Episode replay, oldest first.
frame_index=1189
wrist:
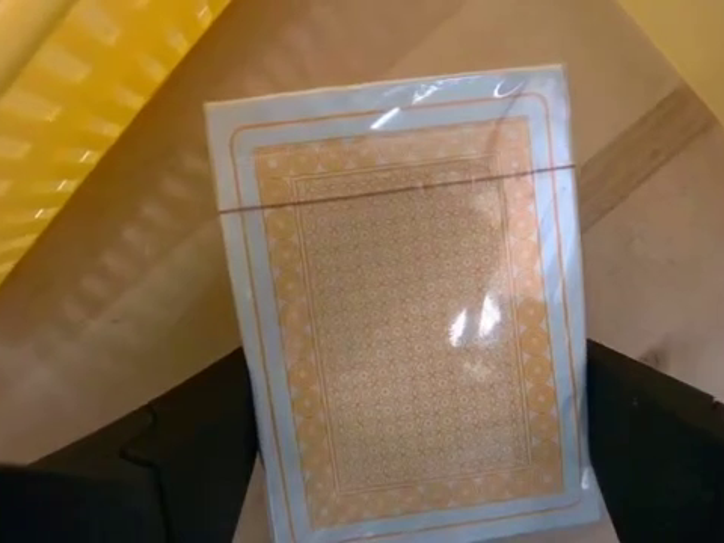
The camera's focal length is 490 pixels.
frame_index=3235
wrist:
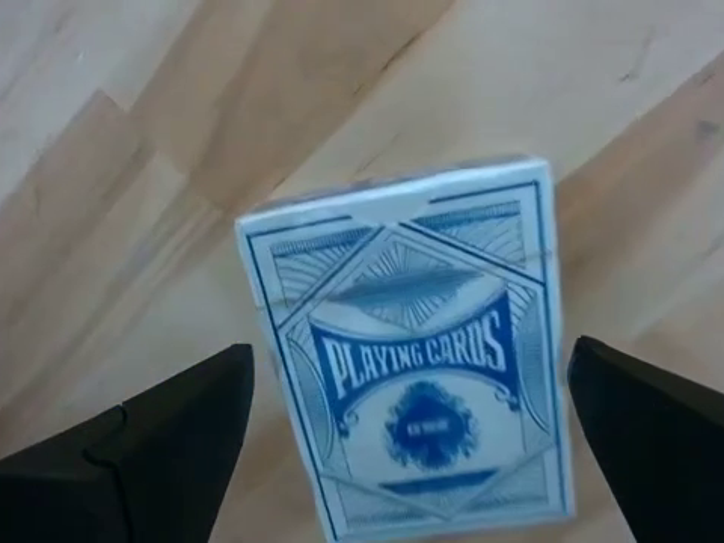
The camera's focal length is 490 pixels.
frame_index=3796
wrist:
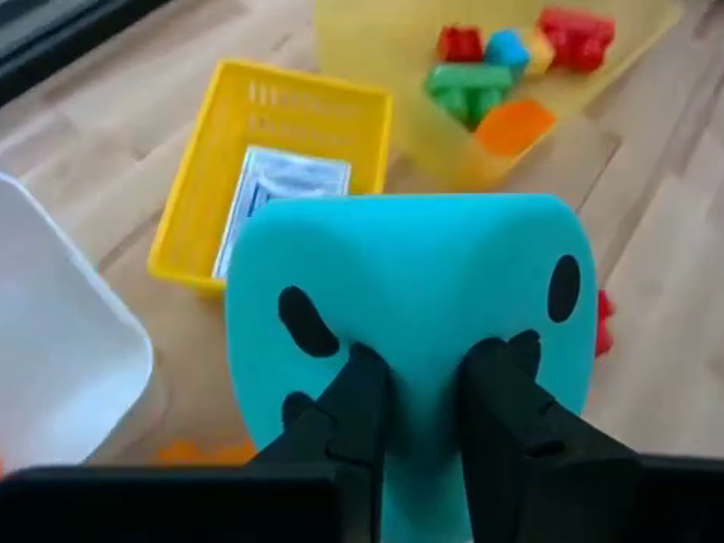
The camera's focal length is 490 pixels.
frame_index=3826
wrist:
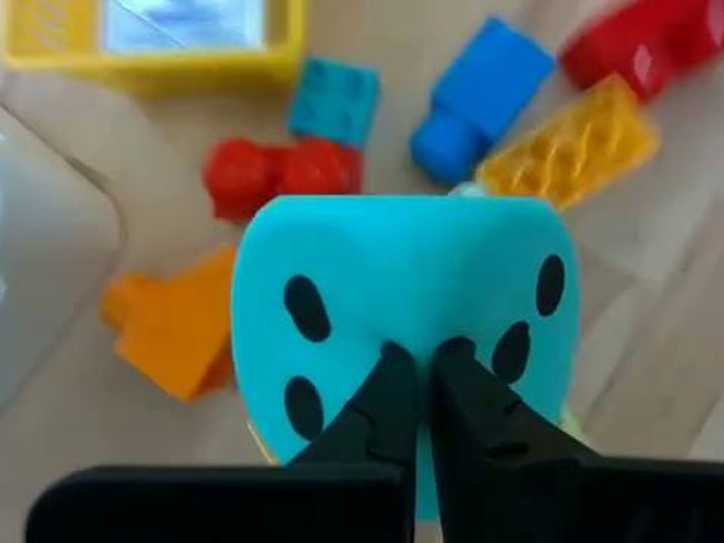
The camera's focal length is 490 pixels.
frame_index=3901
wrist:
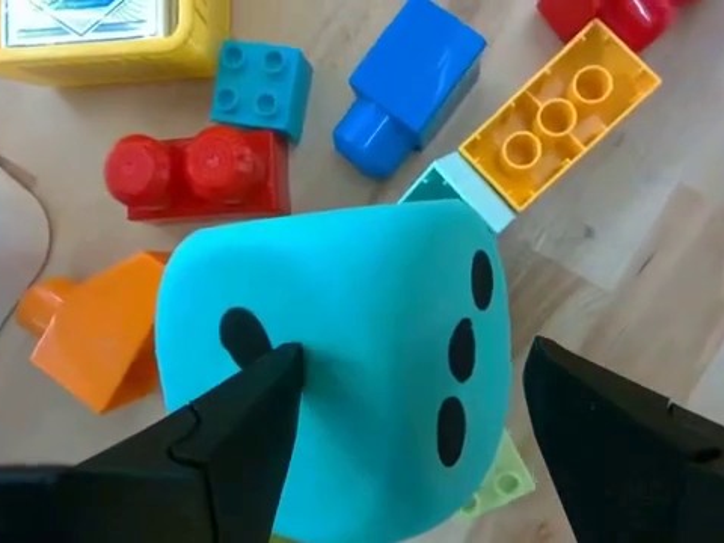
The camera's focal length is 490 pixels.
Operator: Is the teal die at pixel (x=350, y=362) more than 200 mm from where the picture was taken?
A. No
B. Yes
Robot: A
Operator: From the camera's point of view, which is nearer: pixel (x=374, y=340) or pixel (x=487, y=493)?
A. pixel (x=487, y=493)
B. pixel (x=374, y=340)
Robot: B
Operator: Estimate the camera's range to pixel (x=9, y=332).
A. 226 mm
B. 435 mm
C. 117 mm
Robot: A
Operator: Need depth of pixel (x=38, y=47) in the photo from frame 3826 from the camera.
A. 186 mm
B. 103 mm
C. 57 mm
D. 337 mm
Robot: A
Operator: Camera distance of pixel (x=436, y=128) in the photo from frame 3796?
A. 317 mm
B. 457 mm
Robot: A
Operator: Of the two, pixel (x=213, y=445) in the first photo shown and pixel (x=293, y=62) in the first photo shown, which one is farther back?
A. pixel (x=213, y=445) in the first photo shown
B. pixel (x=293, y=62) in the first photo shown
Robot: B
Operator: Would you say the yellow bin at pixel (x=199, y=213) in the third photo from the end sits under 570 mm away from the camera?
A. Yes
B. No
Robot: A
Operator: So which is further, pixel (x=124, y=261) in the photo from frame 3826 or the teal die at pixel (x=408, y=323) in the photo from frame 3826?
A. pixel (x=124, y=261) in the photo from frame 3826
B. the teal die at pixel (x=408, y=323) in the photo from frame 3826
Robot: A
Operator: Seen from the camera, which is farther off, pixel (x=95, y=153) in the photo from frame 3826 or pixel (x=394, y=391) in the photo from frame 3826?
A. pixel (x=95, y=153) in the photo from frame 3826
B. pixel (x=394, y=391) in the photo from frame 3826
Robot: A
